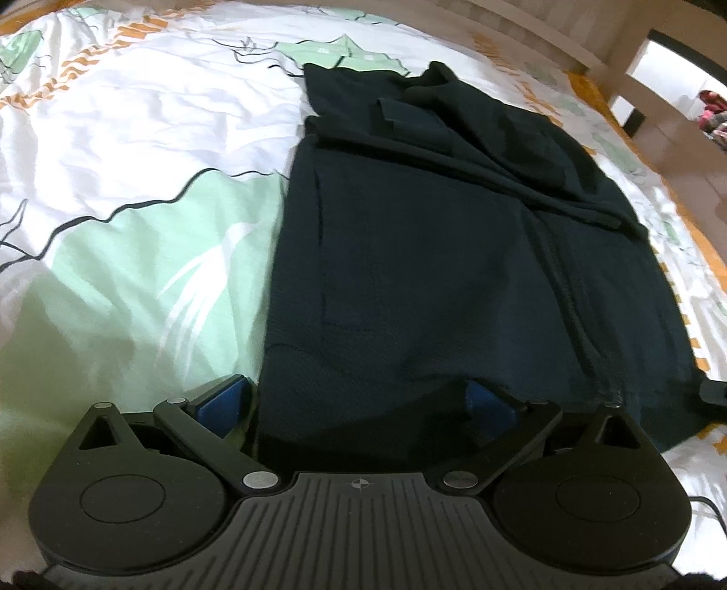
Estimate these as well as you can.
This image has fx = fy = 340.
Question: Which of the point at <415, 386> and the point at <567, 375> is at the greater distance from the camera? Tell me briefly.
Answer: The point at <567, 375>, by depth.

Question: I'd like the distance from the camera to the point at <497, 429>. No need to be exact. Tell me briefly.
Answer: 10 cm.

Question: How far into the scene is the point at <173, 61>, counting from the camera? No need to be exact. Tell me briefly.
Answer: Looks like 29 cm.

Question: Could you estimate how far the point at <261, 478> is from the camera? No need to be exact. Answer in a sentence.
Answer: It's roughly 6 cm from the lens.

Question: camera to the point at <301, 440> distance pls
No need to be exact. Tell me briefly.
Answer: Somewhere near 12 cm.

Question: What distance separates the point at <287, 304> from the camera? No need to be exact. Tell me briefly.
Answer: 14 cm, roughly.

